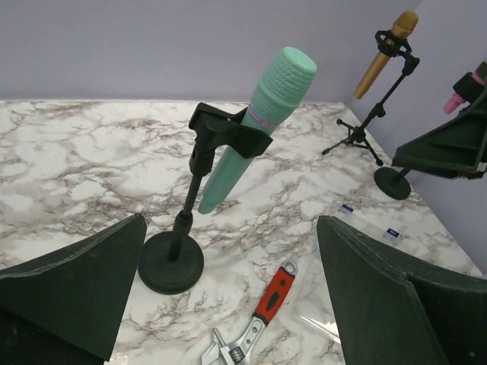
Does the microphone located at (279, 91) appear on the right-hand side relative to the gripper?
Yes
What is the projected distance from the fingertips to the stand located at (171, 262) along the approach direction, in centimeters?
Close to 13.4 centimeters.
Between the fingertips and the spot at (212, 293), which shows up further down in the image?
In the image, the spot at (212, 293) appears further down.
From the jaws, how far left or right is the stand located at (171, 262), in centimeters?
I'd say 11.4 centimeters to the left.
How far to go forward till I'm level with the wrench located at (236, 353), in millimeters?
About 10 millimeters.
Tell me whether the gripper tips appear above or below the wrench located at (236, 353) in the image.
In the image, the gripper tips are above the wrench located at (236, 353).
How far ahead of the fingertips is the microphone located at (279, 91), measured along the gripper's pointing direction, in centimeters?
I'd say 15.1 centimeters.
